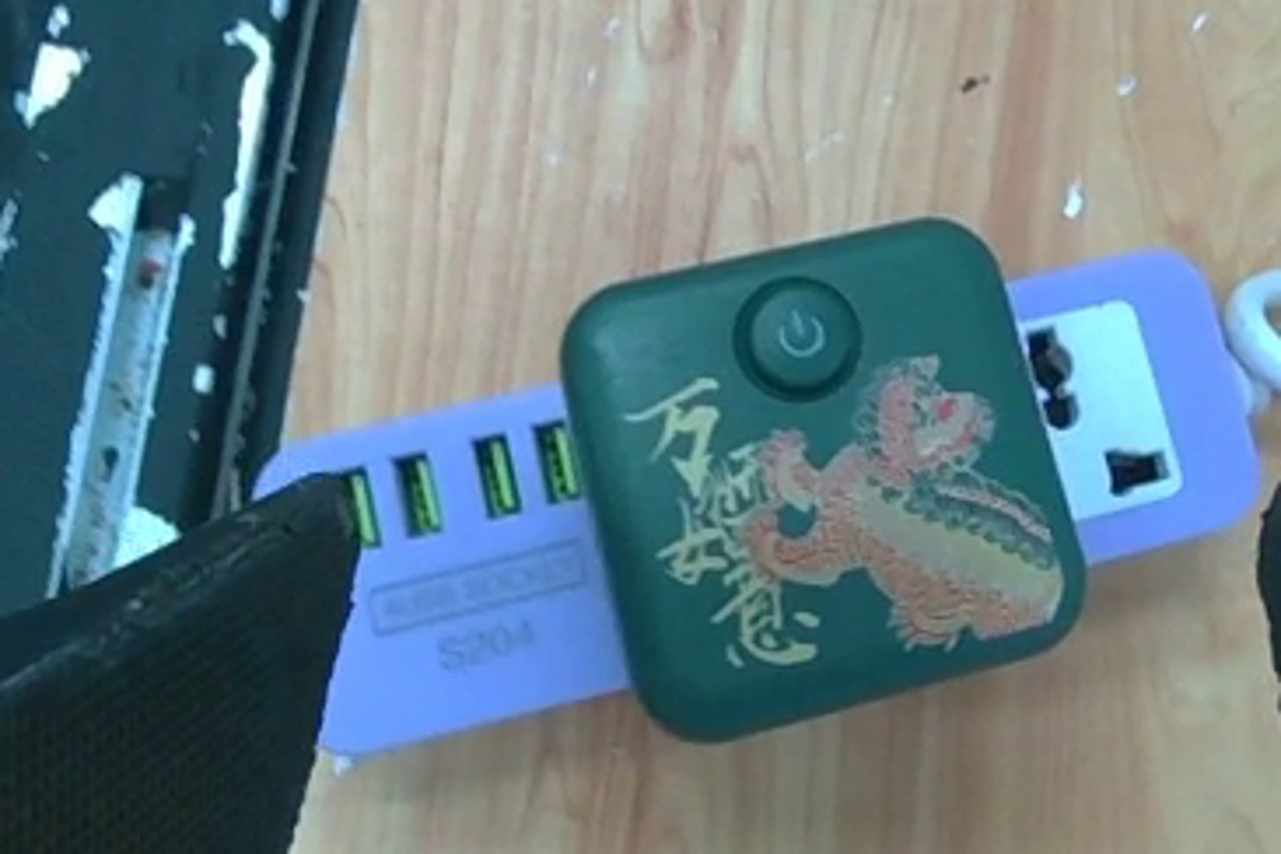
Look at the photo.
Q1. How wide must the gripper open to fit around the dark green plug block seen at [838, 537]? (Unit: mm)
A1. 55

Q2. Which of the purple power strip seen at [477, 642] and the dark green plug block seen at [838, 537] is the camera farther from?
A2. purple power strip

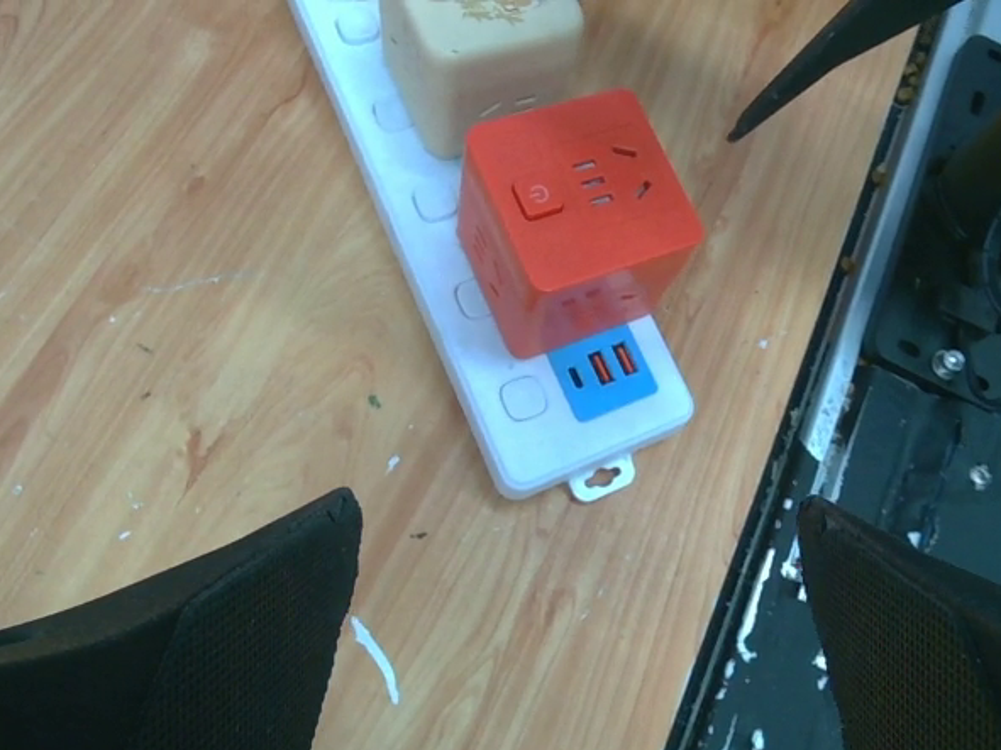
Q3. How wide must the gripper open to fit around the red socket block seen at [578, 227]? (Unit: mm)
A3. 75

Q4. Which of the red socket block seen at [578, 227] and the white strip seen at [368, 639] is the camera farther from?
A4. white strip

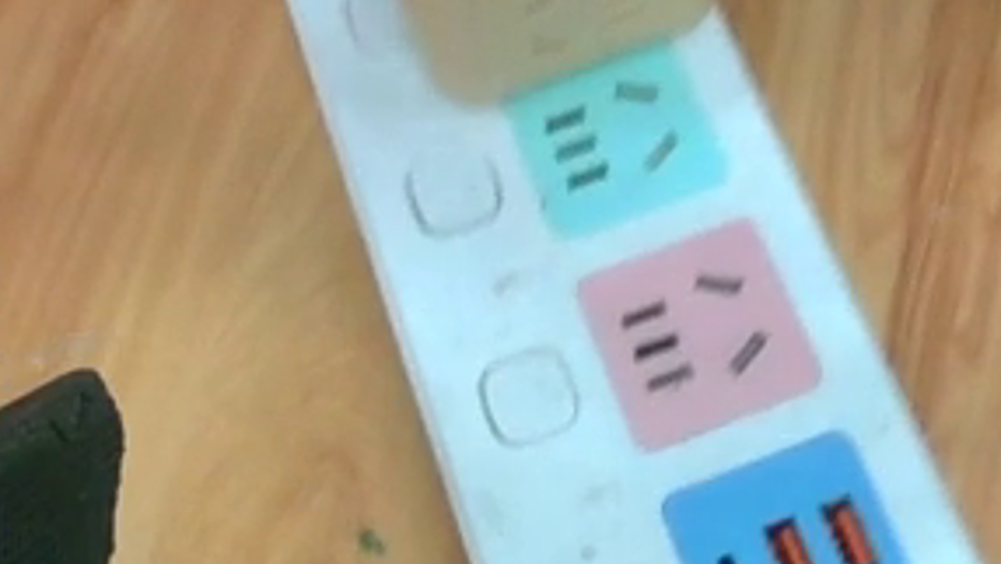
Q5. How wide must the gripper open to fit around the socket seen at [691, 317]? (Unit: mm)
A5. 34

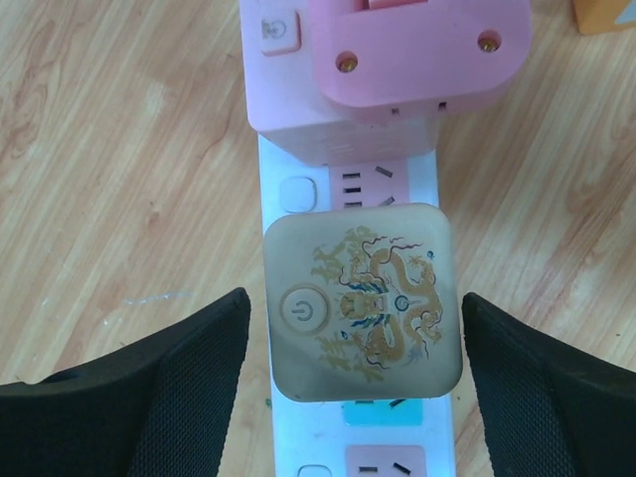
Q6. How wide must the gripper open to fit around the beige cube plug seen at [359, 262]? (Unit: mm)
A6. 54

